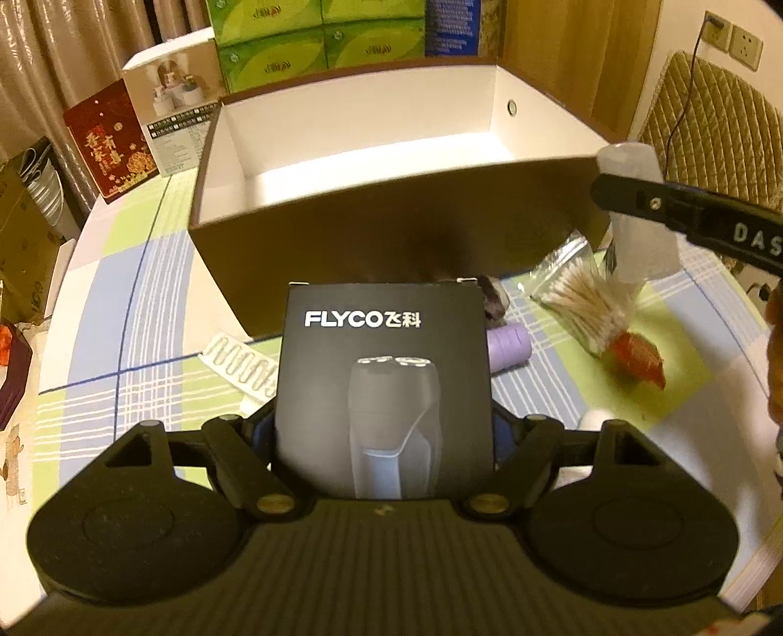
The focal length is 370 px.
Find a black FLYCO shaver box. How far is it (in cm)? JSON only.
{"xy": [384, 411], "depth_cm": 10.5}
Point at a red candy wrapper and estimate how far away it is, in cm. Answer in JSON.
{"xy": [637, 356], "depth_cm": 22.2}
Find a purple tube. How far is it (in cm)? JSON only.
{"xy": [509, 345], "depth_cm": 24.5}
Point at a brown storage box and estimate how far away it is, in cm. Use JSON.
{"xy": [294, 182], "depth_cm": 40.6}
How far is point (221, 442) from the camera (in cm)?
7.9
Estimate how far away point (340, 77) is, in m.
0.35
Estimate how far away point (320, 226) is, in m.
0.21
